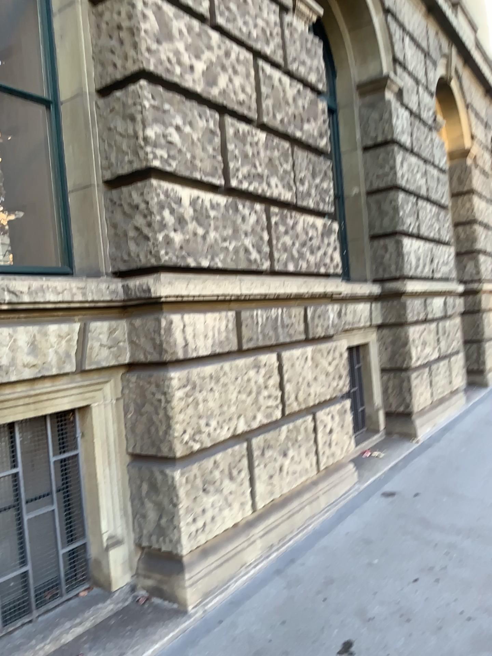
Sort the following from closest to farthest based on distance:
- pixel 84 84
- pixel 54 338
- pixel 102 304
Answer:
pixel 54 338, pixel 102 304, pixel 84 84

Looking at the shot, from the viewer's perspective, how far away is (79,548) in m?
2.89

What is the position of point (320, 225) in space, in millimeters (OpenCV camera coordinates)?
(607, -767, 4367)

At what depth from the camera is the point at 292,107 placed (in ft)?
13.6

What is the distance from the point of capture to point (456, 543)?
3393 millimetres

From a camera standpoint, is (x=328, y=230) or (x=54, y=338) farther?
(x=328, y=230)

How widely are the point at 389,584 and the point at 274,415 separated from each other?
3.95 feet

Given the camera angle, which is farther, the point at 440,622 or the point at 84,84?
the point at 84,84

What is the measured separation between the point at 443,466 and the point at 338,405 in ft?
3.94

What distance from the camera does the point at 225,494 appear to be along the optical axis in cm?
317

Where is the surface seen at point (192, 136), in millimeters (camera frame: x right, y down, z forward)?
(-304, -1070, 3139)

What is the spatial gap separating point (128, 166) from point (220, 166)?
0.65m

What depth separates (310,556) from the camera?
334 centimetres

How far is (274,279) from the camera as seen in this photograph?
3721mm

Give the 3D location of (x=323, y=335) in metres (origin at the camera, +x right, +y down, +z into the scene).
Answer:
(0.62, 0.12, 4.30)

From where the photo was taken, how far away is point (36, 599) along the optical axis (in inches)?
105

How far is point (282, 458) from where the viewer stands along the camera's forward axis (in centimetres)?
369

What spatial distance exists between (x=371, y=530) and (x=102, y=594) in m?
1.77

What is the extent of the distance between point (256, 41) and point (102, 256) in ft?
6.35

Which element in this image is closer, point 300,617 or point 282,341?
point 300,617

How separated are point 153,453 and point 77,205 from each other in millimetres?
1466

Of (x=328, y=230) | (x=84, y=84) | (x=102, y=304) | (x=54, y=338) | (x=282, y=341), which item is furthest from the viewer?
(x=328, y=230)

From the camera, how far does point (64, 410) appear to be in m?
2.89
